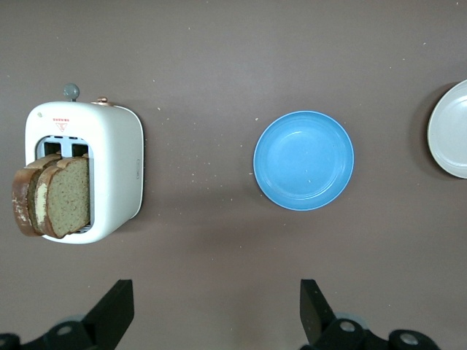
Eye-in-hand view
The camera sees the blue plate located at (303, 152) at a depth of 57 centimetres.
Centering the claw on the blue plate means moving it 15 centimetres to the right and 8 centimetres up.
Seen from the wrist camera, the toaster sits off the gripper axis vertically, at 11 centimetres up.
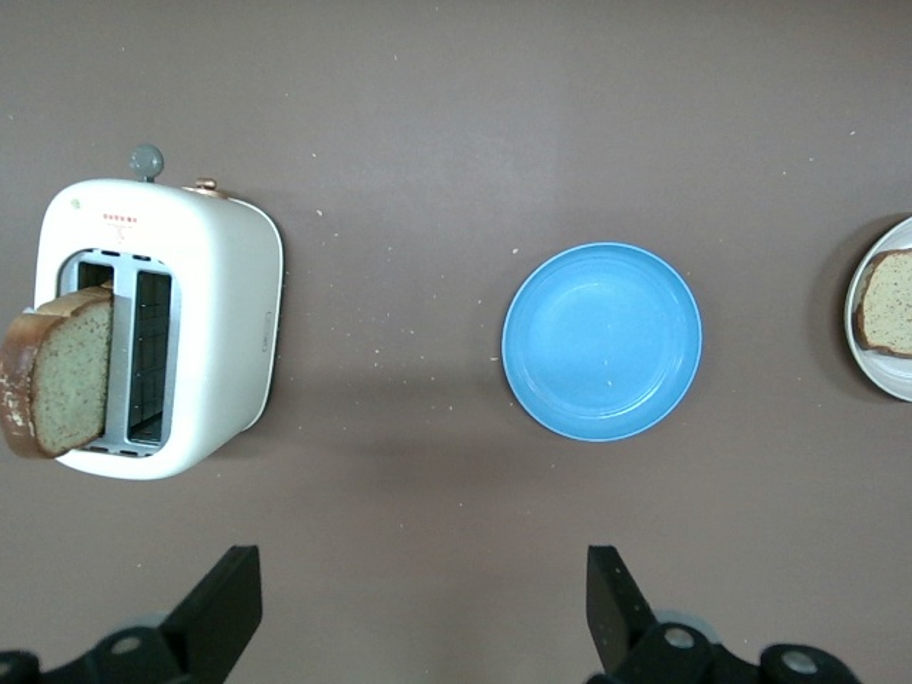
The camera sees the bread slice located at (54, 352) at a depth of 34 centimetres.
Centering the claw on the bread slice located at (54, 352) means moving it 24 centimetres to the left and 4 centimetres up.
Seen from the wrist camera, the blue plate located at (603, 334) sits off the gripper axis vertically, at 4 centimetres up.
